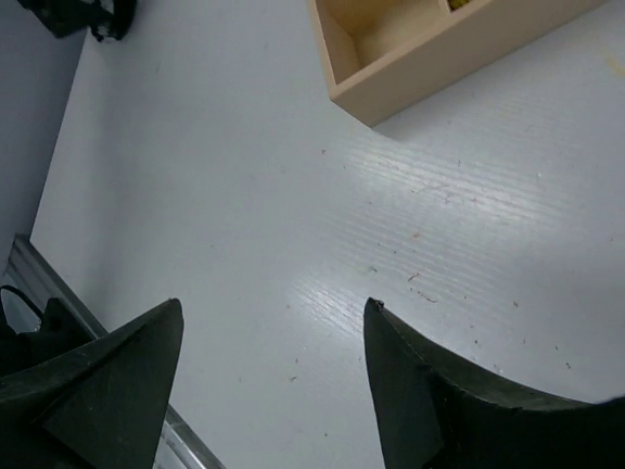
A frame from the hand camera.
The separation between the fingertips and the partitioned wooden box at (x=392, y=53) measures 181 mm.
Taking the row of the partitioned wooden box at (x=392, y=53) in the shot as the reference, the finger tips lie below it.
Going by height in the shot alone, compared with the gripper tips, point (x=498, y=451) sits lower.
